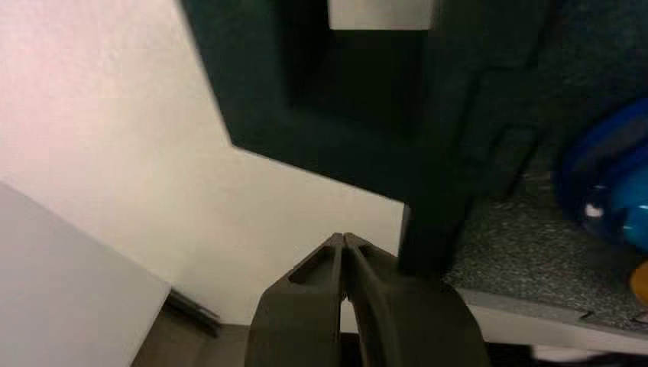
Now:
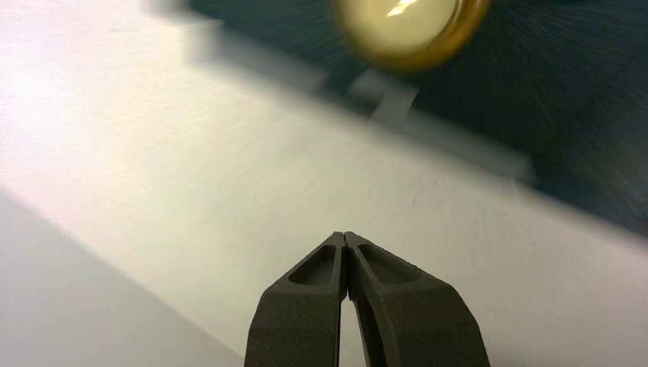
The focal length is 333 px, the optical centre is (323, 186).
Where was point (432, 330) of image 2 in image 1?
on the gripper
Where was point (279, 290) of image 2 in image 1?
on the gripper
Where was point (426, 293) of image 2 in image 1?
on the gripper
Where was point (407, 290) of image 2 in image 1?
on the gripper
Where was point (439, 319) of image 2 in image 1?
on the gripper
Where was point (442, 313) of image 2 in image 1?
on the gripper
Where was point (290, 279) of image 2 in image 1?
on the gripper
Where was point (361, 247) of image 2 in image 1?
on the gripper
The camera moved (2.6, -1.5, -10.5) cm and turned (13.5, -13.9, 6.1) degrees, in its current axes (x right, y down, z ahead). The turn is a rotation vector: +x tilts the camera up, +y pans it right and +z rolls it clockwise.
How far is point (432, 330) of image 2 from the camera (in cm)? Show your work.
In image 1: it moves with the camera, so can't triangulate
Depth: about 6.9 cm
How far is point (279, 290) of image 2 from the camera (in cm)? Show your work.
In image 1: it moves with the camera, so can't triangulate
Depth: about 8.4 cm
